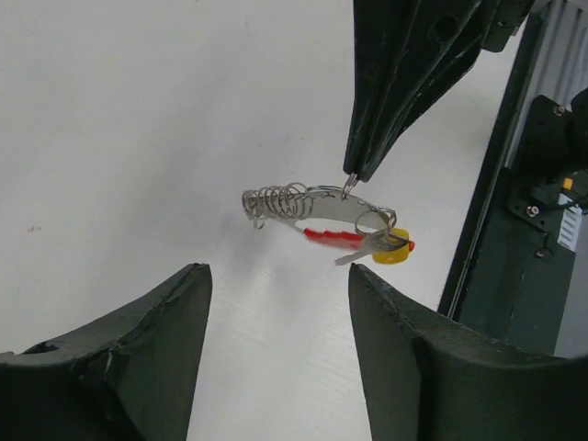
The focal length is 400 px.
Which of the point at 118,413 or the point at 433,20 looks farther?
the point at 433,20

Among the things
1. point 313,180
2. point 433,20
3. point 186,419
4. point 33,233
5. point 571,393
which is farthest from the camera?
point 313,180

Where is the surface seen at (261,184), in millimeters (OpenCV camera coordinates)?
(-36, -40, 439)

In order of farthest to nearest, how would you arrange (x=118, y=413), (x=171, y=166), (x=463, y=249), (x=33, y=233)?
1. (x=463, y=249)
2. (x=171, y=166)
3. (x=33, y=233)
4. (x=118, y=413)

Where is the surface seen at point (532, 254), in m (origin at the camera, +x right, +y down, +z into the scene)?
(0.303, 0.043, 0.513)

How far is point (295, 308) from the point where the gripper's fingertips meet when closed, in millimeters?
273

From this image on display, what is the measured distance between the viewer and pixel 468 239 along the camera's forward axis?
19.61 inches

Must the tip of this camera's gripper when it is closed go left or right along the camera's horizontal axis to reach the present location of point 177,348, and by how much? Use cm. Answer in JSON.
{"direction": "left", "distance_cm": 2.5}

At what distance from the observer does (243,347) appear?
38.8cm

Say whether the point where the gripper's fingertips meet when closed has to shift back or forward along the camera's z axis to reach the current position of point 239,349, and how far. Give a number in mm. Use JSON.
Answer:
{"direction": "forward", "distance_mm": 237}

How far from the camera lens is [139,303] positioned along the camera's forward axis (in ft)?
0.327

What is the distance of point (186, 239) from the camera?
15.82 inches

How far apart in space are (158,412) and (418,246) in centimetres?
42.0

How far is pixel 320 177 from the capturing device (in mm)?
461

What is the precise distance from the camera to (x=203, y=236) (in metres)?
0.407

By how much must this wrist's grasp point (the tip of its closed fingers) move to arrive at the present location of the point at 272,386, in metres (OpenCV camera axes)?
(-0.015, 0.141, 0.236)

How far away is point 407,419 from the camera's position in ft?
0.264

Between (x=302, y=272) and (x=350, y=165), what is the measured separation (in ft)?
0.785

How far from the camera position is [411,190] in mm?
488

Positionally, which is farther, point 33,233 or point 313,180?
point 313,180

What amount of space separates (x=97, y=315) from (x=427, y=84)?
13.18 inches

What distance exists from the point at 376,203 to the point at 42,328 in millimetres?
363

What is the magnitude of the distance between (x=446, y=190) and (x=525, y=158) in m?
0.141

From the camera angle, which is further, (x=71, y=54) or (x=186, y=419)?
(x=71, y=54)

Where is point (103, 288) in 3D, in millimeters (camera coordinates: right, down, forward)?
(-179, 64, 368)

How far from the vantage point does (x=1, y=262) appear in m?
0.351

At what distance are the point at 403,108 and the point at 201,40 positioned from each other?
36.8cm
